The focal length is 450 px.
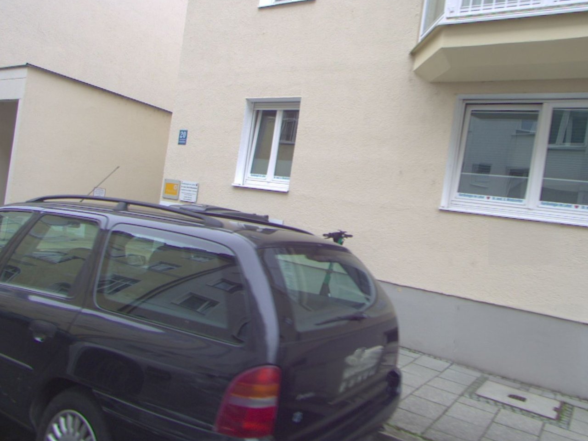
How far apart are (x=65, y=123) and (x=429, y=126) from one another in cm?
1022

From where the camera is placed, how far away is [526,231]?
477 cm

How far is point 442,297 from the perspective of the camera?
5.24 metres

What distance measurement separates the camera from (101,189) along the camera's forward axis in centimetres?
1315

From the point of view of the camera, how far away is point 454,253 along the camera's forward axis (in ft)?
17.1

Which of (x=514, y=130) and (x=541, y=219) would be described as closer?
(x=541, y=219)

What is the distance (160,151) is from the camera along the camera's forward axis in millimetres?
14469

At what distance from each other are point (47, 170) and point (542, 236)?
38.2 feet

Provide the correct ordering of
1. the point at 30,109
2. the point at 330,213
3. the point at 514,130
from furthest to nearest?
the point at 30,109 > the point at 330,213 > the point at 514,130

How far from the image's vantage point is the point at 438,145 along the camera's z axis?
543 cm

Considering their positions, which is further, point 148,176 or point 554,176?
point 148,176

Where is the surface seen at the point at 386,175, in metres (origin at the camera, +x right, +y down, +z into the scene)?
(1.20, -0.56, 5.78)

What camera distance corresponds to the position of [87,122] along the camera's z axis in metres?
12.7

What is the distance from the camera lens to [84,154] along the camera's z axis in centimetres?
1272

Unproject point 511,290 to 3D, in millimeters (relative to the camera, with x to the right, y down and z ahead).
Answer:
(2408, 743, 4802)

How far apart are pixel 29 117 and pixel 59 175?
1477 mm

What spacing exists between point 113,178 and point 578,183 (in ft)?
39.3

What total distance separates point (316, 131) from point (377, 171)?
1.17m

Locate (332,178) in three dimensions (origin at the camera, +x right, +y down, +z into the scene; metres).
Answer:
(0.55, -0.56, 6.30)

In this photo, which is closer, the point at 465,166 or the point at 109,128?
the point at 465,166

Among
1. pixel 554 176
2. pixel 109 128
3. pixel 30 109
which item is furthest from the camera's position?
pixel 109 128

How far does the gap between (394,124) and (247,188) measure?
2.55m

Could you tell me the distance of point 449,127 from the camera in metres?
5.34
